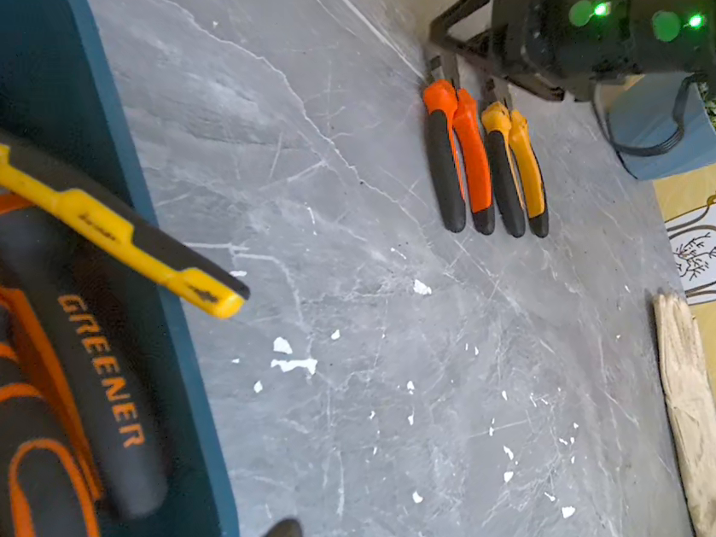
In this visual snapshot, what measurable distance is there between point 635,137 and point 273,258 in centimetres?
49.2

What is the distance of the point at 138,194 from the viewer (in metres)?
0.20

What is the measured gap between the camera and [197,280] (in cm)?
18.6

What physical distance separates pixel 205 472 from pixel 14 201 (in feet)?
0.30

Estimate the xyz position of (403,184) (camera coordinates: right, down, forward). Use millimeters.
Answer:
(31, -52, 381)

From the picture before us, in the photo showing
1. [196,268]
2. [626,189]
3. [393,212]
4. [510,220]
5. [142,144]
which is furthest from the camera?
[626,189]

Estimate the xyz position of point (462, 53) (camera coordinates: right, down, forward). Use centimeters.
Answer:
(6.5, -12.7, 35.1)

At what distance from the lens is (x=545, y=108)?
0.54 metres

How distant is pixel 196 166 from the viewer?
0.973 feet

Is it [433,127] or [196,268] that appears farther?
[433,127]

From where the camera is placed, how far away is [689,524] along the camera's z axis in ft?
1.67

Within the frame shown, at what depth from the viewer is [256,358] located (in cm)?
28.9

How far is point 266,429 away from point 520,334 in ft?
0.68

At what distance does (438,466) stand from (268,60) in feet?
0.76

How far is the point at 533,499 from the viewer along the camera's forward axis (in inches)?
14.94

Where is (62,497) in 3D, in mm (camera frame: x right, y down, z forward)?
(-69, 53, 178)

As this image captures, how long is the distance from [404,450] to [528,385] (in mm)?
127

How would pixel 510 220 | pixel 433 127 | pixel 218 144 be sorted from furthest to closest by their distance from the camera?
1. pixel 510 220
2. pixel 433 127
3. pixel 218 144

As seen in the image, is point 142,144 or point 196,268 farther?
point 142,144

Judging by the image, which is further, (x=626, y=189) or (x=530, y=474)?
(x=626, y=189)

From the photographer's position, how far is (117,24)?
0.29 m

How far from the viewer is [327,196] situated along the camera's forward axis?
338mm

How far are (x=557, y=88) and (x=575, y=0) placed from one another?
0.07 meters
